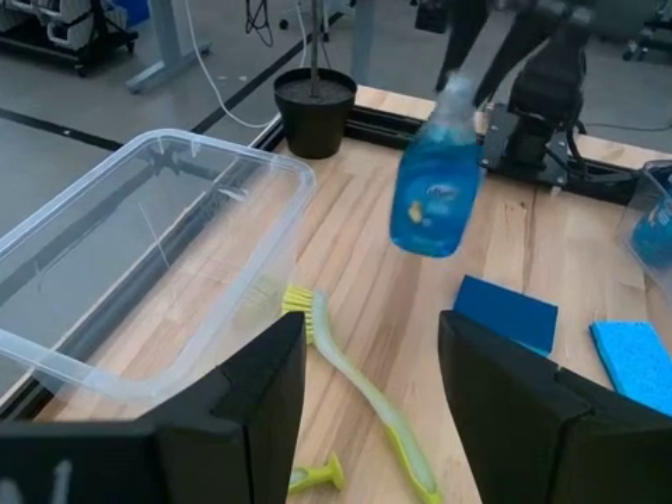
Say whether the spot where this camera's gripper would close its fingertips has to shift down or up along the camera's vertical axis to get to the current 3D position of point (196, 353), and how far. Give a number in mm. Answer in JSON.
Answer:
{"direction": "down", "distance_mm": 41}

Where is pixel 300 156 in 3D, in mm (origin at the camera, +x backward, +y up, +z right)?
(-689, 145, -54)

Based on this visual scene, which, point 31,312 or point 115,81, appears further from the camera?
point 115,81

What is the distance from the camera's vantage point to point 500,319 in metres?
0.47

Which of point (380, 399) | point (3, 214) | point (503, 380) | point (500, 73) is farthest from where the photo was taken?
point (3, 214)

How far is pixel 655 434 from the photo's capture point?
4.4 centimetres

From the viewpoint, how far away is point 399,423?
1.243 feet

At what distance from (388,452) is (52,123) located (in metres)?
2.55

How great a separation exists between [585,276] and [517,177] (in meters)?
0.18

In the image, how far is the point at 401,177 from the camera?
416mm

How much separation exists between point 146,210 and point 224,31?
10.553 ft

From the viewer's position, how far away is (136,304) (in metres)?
0.47

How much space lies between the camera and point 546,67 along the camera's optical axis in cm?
57.3

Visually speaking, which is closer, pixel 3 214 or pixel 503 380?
pixel 503 380

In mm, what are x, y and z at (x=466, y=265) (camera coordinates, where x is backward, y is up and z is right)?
(-546, -16, 157)

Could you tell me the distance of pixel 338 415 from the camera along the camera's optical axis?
40.4cm

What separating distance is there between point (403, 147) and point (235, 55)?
104.33 inches

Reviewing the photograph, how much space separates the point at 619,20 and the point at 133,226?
1.426 ft

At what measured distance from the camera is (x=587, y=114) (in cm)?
271.9

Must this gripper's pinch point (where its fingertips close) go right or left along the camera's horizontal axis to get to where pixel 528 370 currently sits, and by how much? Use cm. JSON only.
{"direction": "right", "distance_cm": 2.2}

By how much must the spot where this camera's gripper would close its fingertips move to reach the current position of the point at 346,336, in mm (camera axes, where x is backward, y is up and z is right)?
(-354, -67, 1)

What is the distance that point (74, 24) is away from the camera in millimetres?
2516

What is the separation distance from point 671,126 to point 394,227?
9.870 ft

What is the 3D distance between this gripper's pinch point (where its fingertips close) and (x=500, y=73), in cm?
30.1

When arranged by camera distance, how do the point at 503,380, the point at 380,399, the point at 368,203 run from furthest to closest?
the point at 368,203
the point at 380,399
the point at 503,380

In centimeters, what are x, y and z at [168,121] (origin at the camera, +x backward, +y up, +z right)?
(-238.0, 68.8, -88.1)

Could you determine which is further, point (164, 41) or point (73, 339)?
point (164, 41)
